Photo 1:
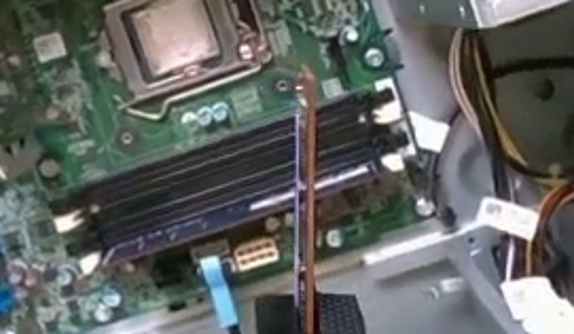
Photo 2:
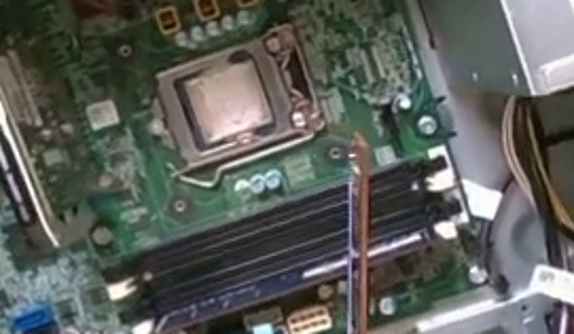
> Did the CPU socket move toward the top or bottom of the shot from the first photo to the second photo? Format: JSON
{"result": "bottom"}
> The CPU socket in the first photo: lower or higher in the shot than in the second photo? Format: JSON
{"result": "higher"}
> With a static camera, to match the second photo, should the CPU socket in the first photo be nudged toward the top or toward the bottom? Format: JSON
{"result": "toward the bottom"}
